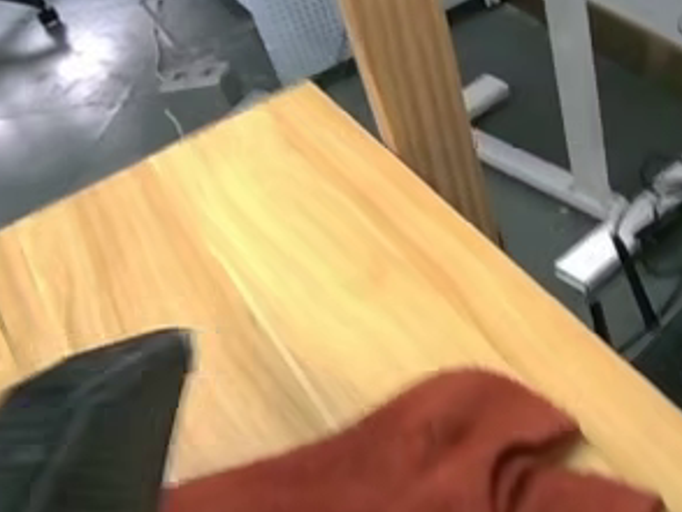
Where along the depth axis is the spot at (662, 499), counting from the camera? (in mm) Its depth is about 273 mm.
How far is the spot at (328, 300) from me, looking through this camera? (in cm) Estimated at 38.4 cm.
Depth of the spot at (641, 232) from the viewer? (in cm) It's roughly 121.1 cm from the lens.
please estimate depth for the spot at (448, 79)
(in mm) That's 462 mm.
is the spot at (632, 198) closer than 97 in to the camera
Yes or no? yes
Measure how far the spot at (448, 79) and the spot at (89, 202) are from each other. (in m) Best guess: 0.200 m.
